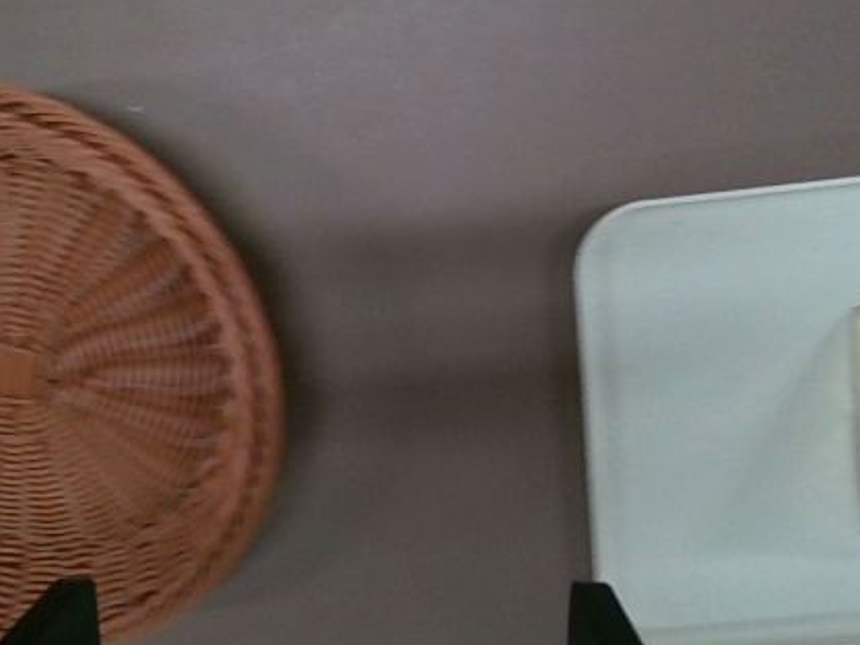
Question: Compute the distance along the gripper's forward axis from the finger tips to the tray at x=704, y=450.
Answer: 0.258 m from the fingertips.

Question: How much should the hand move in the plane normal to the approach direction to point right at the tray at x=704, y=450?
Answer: Go 0.177 m right and 0.053 m down.

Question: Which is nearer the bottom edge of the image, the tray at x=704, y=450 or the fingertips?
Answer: The fingertips are closer to the bottom edge than the tray at x=704, y=450.

